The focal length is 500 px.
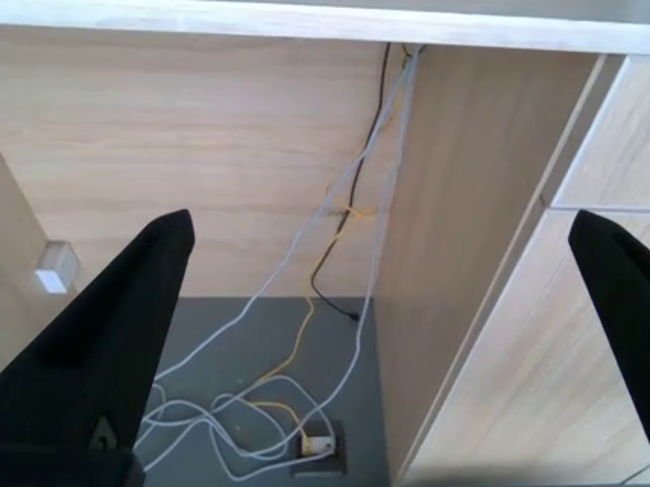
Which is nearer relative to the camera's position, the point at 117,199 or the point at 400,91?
the point at 400,91

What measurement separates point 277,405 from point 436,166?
657 millimetres

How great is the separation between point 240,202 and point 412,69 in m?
0.442

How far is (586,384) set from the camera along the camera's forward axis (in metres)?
0.591

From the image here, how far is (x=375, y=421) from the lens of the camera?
3.539 feet

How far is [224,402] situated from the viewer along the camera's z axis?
1.102 m

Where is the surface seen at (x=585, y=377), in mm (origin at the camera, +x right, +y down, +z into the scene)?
(301, 154, 576)

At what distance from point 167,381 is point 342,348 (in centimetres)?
39.1

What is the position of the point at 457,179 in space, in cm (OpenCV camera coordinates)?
(15.8, -7.5, 60.0)

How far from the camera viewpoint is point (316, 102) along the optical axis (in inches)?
34.38

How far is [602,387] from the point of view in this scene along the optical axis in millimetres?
598

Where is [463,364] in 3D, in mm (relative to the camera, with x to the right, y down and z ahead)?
(156, 137, 567)

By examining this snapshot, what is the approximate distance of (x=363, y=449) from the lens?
1043 millimetres

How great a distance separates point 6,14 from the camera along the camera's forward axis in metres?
0.262

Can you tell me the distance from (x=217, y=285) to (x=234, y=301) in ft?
0.183

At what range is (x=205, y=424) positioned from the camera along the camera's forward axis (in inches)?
42.34

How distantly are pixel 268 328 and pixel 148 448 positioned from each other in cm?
34.8

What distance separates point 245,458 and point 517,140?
0.858 m

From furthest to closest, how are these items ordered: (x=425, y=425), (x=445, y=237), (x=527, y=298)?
(x=425, y=425) → (x=445, y=237) → (x=527, y=298)

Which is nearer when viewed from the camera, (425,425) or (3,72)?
(425,425)

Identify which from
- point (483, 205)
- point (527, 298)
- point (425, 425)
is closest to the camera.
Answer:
point (527, 298)

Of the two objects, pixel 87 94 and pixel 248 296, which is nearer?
pixel 87 94

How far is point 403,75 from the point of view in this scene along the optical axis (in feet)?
2.632
